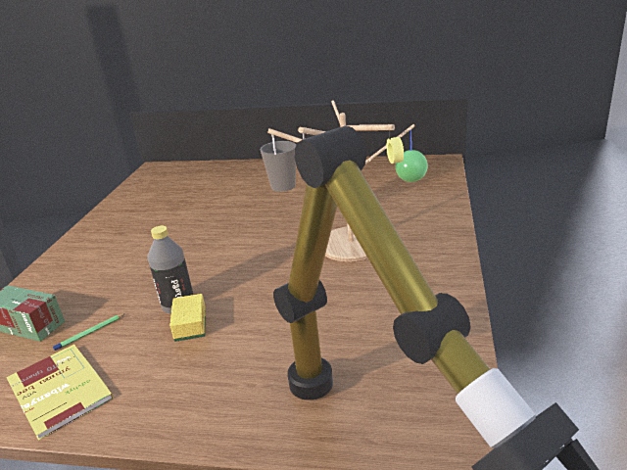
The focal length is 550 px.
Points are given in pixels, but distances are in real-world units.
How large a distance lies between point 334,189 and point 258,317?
0.542 meters

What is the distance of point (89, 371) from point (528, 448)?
0.763 meters

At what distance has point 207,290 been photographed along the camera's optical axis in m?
1.185

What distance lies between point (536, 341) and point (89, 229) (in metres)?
1.808

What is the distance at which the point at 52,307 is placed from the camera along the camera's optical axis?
1.099 m

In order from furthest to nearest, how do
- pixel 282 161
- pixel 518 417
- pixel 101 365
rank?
1. pixel 282 161
2. pixel 101 365
3. pixel 518 417

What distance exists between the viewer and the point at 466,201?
1.435 m

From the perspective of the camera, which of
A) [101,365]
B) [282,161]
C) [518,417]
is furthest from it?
[282,161]

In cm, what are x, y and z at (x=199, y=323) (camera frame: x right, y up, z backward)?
(-21.3, -16.6, -103.2)

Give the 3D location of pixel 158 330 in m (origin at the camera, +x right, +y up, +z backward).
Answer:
(-0.303, -0.187, -1.079)

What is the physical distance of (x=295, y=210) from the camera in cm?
148.3

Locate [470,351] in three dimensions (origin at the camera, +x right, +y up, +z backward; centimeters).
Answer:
(15.9, -11.7, -55.8)

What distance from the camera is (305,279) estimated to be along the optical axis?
0.757 metres

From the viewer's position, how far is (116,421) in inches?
34.72

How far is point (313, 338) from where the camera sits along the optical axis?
84.1 cm

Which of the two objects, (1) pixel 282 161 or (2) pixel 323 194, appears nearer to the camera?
(2) pixel 323 194

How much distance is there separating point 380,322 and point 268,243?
409 mm

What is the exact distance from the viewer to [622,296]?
252.5 cm

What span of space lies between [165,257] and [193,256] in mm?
256

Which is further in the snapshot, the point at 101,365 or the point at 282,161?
the point at 282,161

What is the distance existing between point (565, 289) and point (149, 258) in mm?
2164

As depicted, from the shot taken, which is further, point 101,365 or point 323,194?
point 101,365

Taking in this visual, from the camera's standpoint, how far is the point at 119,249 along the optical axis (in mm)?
1384
